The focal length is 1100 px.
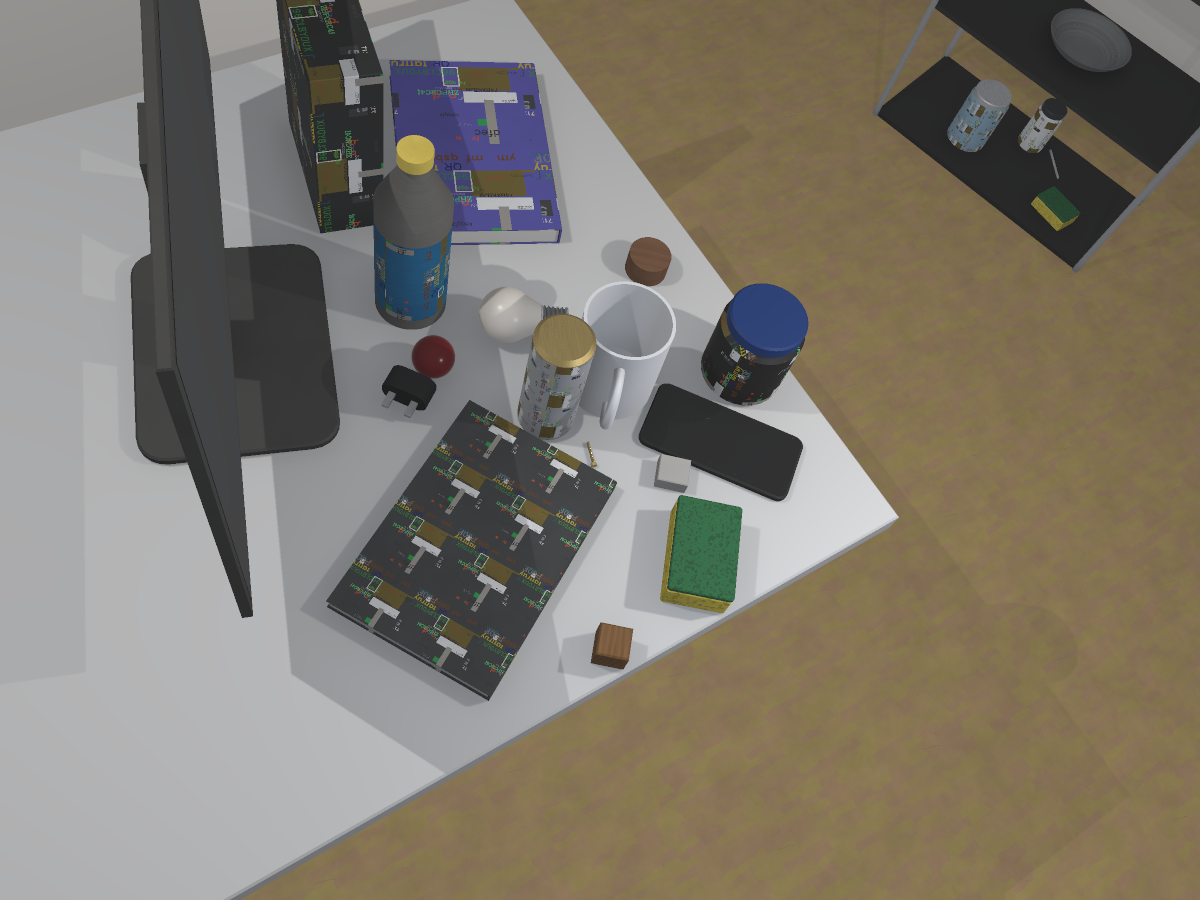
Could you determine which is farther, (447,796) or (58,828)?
(447,796)

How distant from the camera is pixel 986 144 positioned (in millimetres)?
2539

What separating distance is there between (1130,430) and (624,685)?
120.1 centimetres

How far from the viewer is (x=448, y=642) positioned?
89.3cm

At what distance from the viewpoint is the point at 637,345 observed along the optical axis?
1051mm

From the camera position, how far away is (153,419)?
3.100 ft

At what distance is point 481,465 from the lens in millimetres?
972

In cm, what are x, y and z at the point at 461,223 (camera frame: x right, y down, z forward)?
(-13.6, -22.3, 108.2)

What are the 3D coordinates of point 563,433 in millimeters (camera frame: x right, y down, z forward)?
(-33, -15, 1008)

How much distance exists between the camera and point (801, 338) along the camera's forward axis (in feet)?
3.249

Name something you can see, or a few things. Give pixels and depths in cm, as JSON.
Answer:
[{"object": "jar", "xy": [754, 344], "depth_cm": 97.9}, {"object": "block", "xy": [672, 473], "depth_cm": 99.9}]

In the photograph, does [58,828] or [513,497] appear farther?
[513,497]

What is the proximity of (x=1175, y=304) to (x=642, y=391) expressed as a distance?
1.895m

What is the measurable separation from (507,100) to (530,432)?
15.46 inches

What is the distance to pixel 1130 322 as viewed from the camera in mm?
2374

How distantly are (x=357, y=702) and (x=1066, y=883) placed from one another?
140.6 centimetres

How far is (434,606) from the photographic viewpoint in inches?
35.64

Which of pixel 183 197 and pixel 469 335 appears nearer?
pixel 183 197
